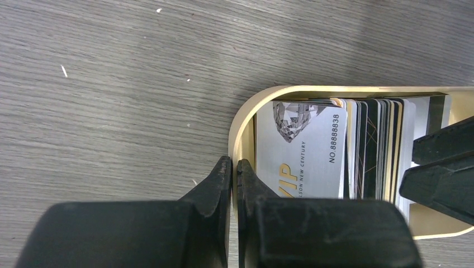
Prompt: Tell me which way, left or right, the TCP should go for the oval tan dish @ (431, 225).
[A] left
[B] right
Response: B

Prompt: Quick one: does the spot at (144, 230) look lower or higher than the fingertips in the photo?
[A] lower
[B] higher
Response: A

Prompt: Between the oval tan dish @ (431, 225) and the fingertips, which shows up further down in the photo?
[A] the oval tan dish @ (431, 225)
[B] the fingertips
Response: A

